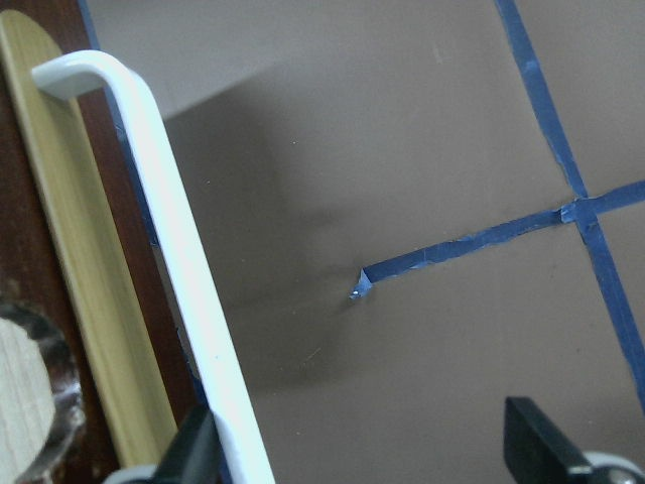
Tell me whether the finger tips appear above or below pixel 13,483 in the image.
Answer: Above.
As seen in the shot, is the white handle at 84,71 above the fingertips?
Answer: Yes.
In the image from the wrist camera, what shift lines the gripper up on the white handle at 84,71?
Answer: Left: 93 millimeters and up: 117 millimeters.
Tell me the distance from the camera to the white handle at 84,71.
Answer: Approximately 157 millimeters.
